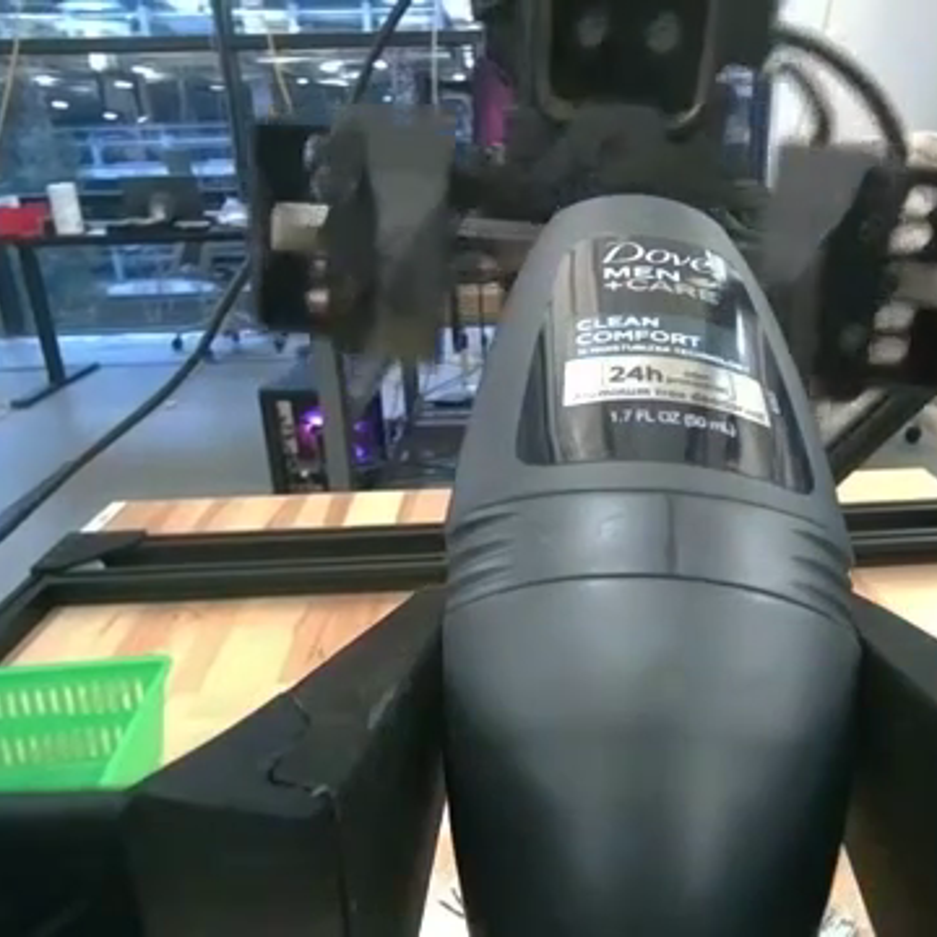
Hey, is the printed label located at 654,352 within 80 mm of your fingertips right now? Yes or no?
yes
